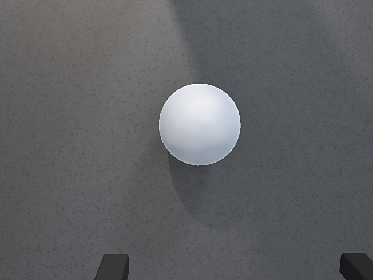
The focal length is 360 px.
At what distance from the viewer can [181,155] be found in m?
0.237

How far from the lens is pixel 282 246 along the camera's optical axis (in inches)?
11.26

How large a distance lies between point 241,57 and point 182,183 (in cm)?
10.8

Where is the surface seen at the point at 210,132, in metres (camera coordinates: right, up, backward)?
(0.015, 0.005, -0.225)

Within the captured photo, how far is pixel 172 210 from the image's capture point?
0.278m

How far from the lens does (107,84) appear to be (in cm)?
27.4

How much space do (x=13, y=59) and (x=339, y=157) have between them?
26.3cm

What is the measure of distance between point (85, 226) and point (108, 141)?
0.219 ft

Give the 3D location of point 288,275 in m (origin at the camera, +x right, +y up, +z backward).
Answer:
(0.081, -0.107, -0.286)

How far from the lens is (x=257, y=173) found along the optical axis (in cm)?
28.5

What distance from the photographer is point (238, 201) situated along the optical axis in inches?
11.14

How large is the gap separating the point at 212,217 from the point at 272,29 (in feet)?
0.508

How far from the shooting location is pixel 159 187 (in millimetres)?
277

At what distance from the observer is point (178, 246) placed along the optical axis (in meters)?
0.278
